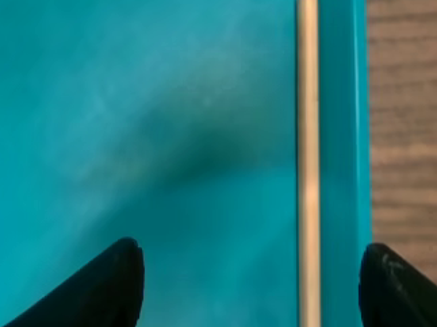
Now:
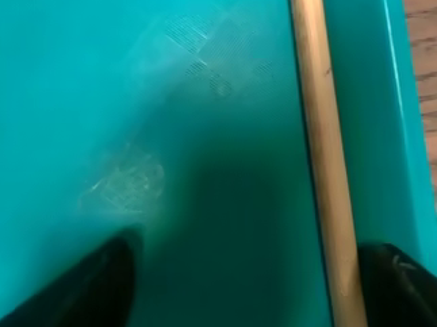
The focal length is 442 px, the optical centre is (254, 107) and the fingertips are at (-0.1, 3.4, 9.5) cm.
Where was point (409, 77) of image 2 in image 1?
[365, 106]
